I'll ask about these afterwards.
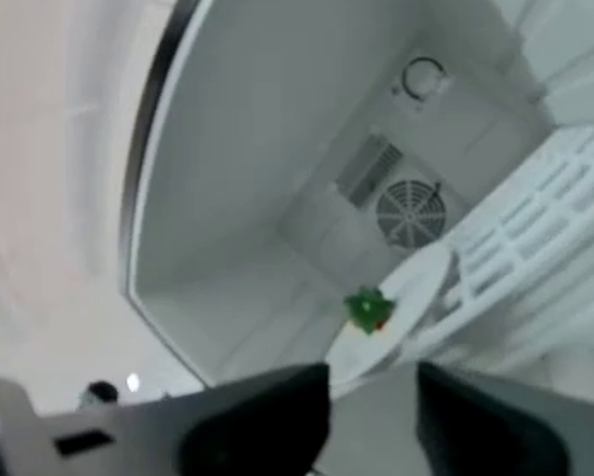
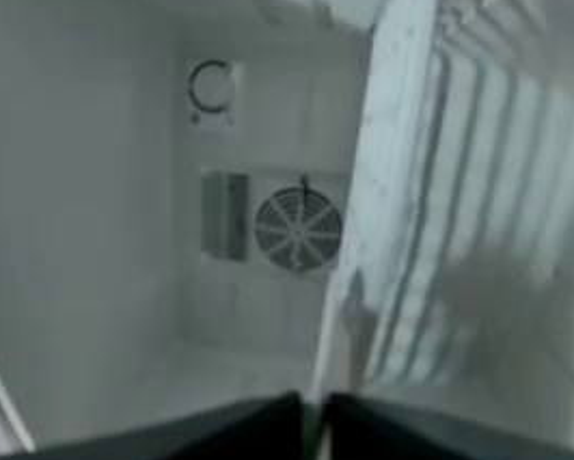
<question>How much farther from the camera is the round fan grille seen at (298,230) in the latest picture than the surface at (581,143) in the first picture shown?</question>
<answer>19.4 centimeters</answer>
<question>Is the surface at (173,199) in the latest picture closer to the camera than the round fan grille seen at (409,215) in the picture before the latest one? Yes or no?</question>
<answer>no</answer>
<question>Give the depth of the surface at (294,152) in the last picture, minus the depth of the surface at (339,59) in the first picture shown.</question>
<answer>9.5 centimeters</answer>
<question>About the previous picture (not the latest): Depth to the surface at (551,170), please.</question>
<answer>11.8 centimeters</answer>
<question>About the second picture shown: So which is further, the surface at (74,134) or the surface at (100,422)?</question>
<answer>the surface at (100,422)</answer>
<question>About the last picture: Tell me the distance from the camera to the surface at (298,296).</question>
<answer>32.6 centimeters</answer>
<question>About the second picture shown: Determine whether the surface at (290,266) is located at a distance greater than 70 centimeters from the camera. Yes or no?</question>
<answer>no</answer>
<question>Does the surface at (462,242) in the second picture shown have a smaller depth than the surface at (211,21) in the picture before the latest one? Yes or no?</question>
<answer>no</answer>
